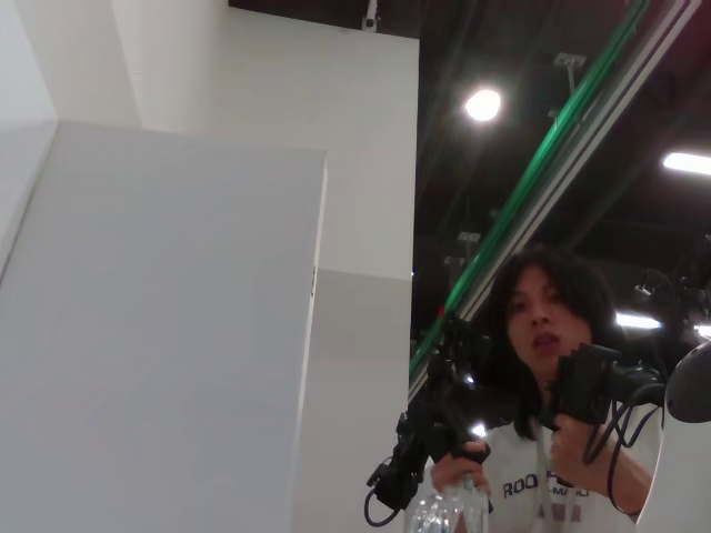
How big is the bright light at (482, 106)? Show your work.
True size ≈ 18.7 cm
Edge pixels: (472, 117), (497, 92)
Apparent size = √((497 - 472)² + (117 - 92)²) = 35 px
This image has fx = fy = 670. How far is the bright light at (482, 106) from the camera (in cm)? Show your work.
Distance = focal length · true size / apparent size = 670 · 18.7 / 35 = 358.0 cm
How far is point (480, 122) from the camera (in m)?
4.11
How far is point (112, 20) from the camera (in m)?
1.27
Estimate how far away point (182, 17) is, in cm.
185.8
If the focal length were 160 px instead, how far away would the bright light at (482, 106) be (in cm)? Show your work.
Distance = focal length · true size / apparent size = 160 · 18.7 / 35 = 85.5 cm
